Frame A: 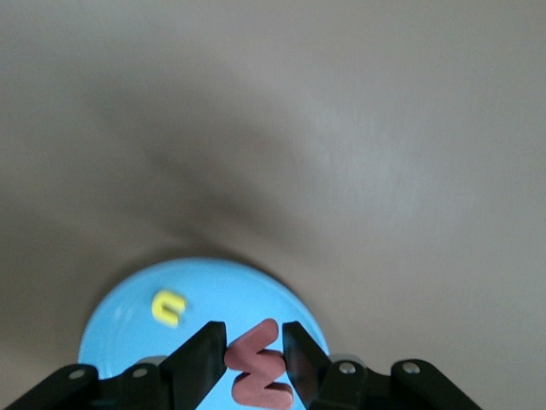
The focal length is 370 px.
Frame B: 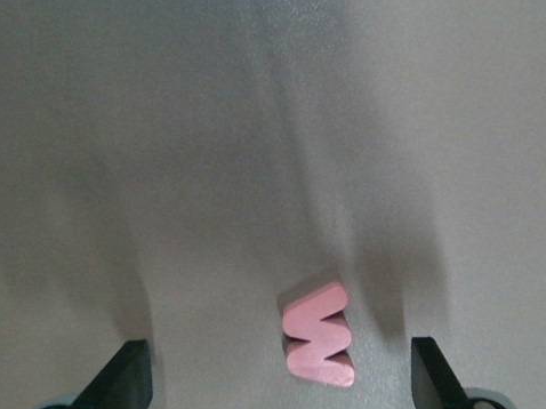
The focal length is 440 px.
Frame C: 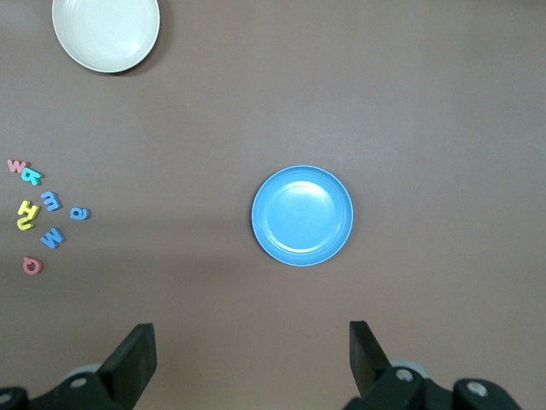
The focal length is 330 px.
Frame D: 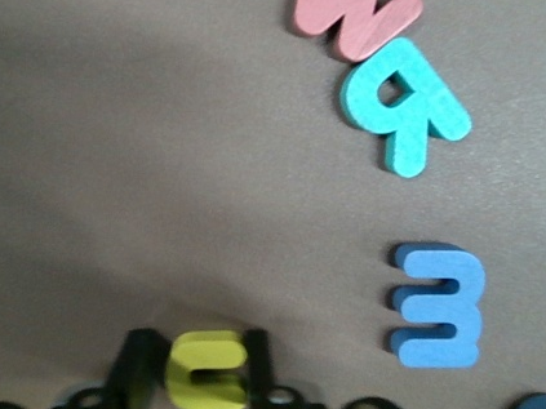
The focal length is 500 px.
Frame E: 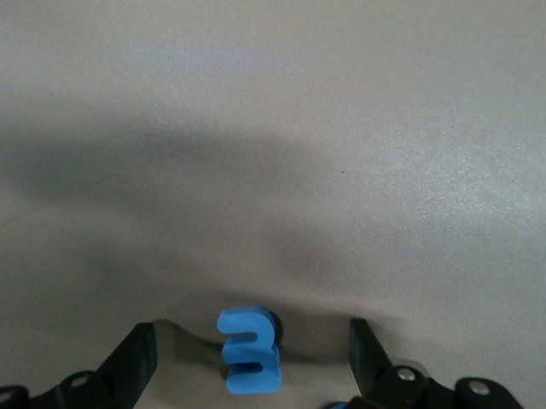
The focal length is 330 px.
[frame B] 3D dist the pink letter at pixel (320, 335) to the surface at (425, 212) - 5.8 cm.
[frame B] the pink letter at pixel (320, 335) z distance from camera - 15.4 cm.
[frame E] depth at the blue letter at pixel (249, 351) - 14.0 cm.
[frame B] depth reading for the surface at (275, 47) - 15.7 cm.
